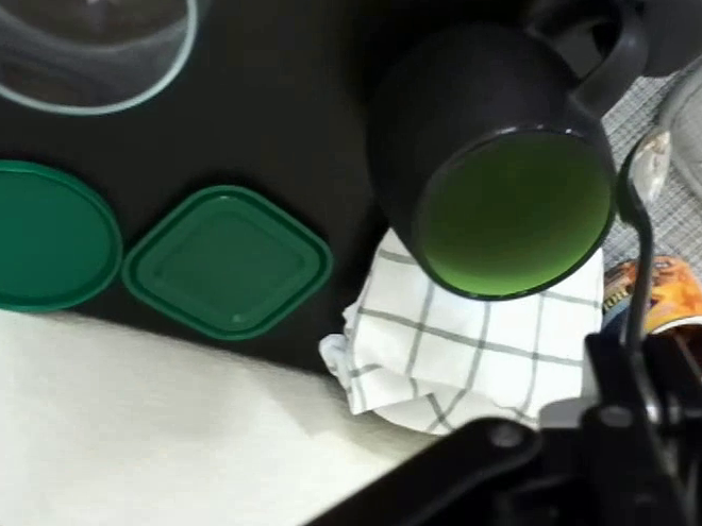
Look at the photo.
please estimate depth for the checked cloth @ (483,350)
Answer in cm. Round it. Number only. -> 43
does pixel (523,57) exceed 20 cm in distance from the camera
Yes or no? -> Yes
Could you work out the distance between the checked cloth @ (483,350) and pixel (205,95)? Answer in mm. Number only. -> 194
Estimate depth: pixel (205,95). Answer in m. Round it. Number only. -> 0.38
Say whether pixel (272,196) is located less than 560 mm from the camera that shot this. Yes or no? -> Yes
